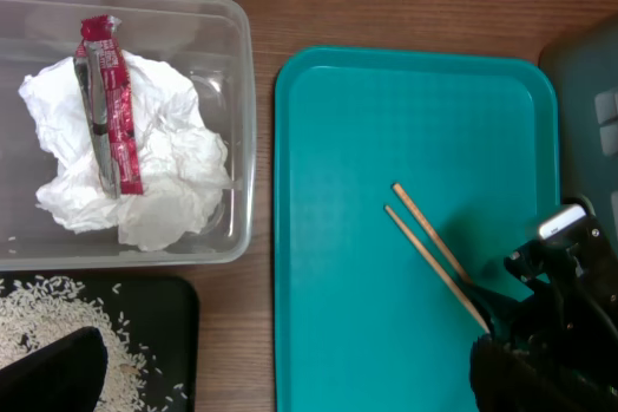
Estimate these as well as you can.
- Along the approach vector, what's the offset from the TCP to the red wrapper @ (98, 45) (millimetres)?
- 201 millimetres
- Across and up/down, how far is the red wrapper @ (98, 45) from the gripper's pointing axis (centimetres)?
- left 12.5 centimetres, up 6.2 centimetres
